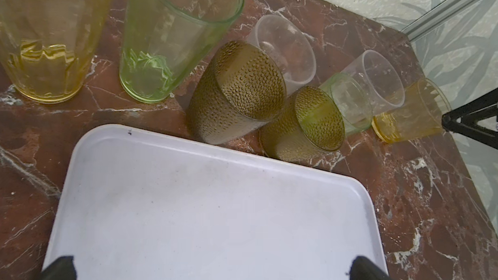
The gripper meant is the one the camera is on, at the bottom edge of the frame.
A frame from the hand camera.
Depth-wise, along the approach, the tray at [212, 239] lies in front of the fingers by 12.7 cm.
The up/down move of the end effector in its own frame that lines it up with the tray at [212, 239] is 13.3 cm down.
